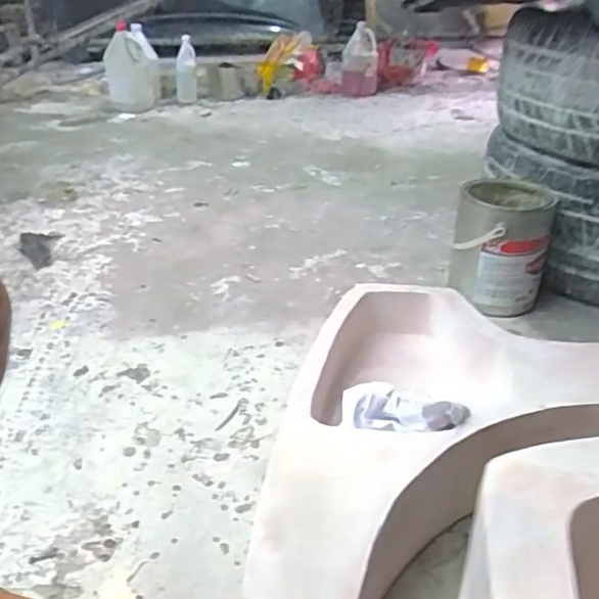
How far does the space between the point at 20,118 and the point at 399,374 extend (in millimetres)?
2020

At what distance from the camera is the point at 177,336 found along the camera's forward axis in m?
1.081

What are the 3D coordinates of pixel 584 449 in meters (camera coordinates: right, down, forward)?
(0.116, 0.061, 0.256)

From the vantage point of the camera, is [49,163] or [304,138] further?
[304,138]

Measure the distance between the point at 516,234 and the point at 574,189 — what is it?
16.2 centimetres

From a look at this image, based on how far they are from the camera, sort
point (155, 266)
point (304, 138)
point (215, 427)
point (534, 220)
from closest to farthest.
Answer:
point (215, 427) < point (534, 220) < point (155, 266) < point (304, 138)

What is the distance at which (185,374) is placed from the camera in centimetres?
98.1

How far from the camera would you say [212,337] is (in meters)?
1.077

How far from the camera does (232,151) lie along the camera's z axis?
215.9 centimetres

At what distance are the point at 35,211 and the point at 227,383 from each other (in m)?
0.945

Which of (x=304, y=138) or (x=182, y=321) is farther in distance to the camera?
(x=304, y=138)

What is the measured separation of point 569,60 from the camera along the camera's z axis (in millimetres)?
1082

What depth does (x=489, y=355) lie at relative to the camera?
863mm

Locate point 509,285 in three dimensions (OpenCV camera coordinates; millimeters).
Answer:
(380, -25, 1137)

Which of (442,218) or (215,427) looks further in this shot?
(442,218)

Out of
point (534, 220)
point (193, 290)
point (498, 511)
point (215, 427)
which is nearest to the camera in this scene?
point (498, 511)

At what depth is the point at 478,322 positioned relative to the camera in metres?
0.880

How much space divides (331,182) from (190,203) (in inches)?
17.31

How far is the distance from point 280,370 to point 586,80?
2.338ft

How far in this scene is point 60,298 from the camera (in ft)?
3.867

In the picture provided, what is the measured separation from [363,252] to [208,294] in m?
0.405

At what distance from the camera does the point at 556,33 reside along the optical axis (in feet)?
3.687

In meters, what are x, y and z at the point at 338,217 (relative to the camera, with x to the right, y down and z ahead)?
(0.101, -0.210, 1.603)
